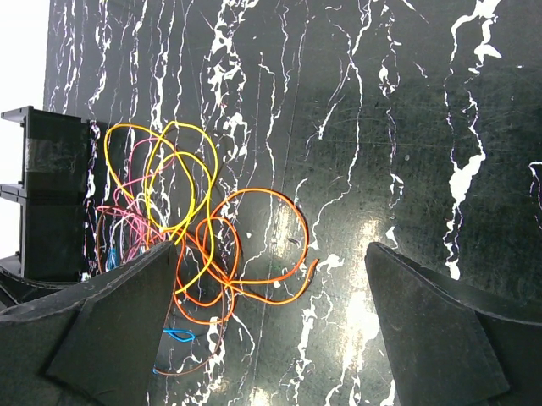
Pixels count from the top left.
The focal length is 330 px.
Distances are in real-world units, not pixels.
point-to-point distance pixel (480, 74)–pixel (170, 312): 0.34 meters
depth order pixel (417, 165) vs pixel (235, 355) - farther: Pixel (235, 355)
pixel (170, 312) distance to camera: 0.36 meters
measured depth of pixel (480, 74): 0.18 meters
nearest to cam (pixel (418, 110)|pixel (450, 299)): Pixel (450, 299)
depth of pixel (399, 103): 0.21 meters
point-to-point distance pixel (418, 110)–pixel (417, 165): 0.03 meters
